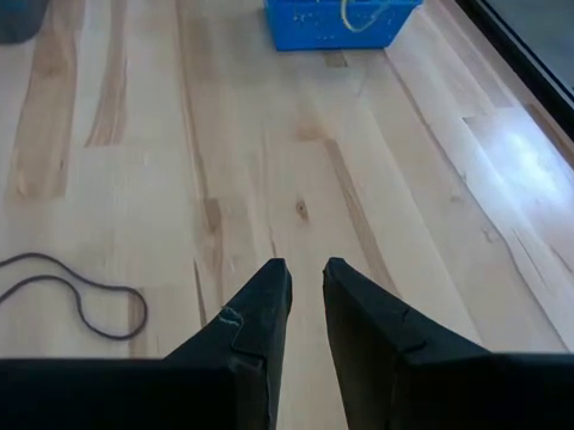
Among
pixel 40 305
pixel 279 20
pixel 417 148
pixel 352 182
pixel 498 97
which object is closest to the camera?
pixel 40 305

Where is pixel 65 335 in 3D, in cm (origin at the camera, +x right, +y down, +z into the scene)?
(-13.3, 7.2, 22.7)

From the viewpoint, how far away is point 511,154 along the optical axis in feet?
1.161

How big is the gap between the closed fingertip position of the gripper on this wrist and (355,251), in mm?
177

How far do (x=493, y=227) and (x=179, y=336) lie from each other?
0.245 metres

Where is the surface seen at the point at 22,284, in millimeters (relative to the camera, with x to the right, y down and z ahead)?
(-168, 44, 240)

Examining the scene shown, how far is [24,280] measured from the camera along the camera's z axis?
0.242 metres

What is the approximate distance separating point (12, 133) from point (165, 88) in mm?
131

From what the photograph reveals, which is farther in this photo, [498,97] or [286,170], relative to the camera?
[498,97]

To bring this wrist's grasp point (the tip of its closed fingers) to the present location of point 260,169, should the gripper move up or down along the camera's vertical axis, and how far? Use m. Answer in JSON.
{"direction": "up", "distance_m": 0.055}

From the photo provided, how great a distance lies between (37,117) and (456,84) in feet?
1.299

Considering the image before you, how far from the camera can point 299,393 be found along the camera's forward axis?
225 mm

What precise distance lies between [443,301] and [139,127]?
27.3 cm

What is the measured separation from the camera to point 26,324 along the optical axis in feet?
0.748

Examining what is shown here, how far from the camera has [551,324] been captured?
0.267 m

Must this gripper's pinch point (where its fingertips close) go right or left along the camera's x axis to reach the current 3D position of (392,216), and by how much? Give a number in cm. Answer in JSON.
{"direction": "right", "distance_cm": 7.4}

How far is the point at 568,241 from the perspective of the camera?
30.7cm

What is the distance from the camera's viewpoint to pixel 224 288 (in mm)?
255

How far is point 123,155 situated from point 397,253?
22.4 cm

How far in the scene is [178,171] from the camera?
0.996ft

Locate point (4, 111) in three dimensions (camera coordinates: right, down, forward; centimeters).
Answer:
(-23.9, -8.7, 31.8)

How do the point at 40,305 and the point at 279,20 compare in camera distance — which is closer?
the point at 40,305

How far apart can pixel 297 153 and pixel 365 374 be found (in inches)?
10.46

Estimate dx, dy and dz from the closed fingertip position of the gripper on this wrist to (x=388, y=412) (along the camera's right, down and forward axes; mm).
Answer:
(10, 16, -44)

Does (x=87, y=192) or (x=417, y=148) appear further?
(x=417, y=148)

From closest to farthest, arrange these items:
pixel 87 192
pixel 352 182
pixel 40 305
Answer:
pixel 40 305 < pixel 87 192 < pixel 352 182

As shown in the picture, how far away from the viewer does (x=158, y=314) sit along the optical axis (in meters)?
0.240
